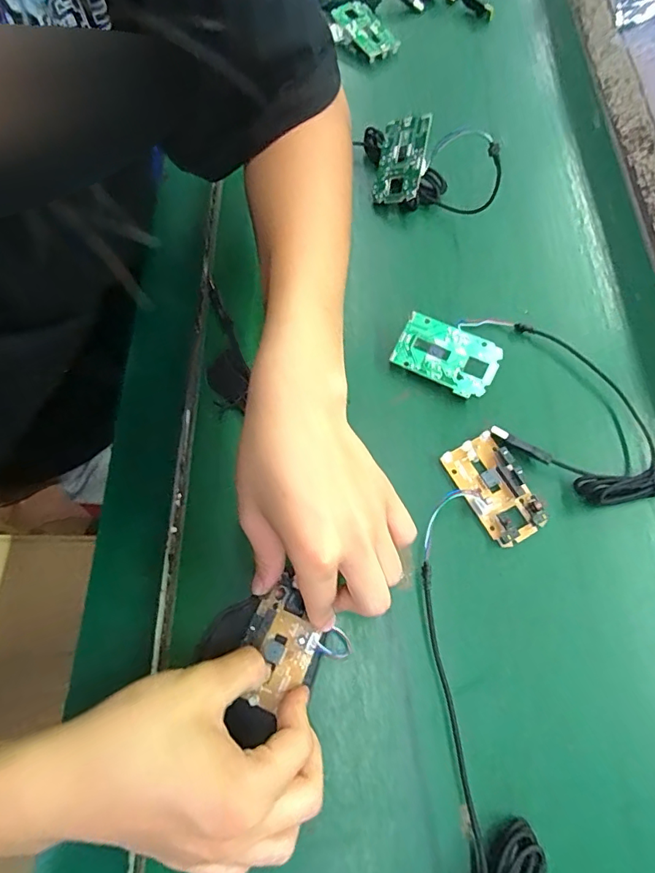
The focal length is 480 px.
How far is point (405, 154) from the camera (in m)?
0.437
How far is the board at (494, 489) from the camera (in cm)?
34.7
